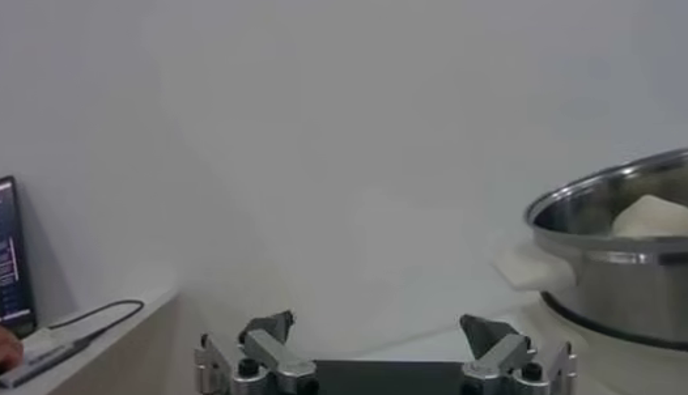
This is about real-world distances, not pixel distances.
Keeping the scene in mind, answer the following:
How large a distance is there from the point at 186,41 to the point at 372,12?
0.293 metres

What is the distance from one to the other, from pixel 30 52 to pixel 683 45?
1.001 meters

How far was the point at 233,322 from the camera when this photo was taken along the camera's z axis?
72.7 cm

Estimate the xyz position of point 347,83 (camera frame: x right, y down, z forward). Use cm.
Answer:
(0.6, -17.4, 66.6)

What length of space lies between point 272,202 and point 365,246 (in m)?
0.165

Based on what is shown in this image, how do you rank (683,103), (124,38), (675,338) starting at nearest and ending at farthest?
1. (675,338)
2. (683,103)
3. (124,38)

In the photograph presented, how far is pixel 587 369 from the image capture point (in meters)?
0.333

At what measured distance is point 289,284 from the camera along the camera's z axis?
27.87 inches

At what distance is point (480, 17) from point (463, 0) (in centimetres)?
3.5

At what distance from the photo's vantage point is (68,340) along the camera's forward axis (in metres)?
0.526

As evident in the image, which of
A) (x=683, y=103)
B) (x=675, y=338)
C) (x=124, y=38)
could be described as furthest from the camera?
(x=124, y=38)

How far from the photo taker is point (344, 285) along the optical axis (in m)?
0.697

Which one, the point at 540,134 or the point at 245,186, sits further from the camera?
the point at 245,186

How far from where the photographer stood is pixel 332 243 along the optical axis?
693mm

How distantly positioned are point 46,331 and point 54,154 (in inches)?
11.52

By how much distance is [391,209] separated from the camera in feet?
2.218

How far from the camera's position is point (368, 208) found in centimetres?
68.0

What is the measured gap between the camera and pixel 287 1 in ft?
2.183

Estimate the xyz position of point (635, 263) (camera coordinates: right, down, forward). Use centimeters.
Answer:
(18.4, 4.2, 26.2)

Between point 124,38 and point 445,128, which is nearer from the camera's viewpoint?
point 445,128

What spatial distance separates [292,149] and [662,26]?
56.7 centimetres

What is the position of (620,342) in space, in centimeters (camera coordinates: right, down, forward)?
(19.1, 9.9, 28.3)
